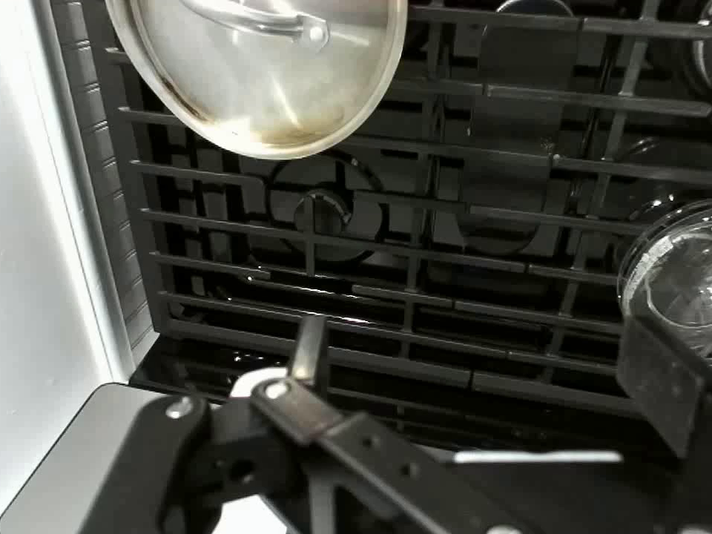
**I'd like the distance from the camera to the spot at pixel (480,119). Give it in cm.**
around 45.6 cm

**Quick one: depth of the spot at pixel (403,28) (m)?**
around 0.319 m

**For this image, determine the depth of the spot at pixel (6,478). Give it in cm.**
around 59.6 cm

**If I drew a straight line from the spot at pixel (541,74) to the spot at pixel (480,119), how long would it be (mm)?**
around 58 mm

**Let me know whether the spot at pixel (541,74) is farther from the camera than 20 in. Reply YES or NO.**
NO

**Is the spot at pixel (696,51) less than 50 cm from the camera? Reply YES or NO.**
YES

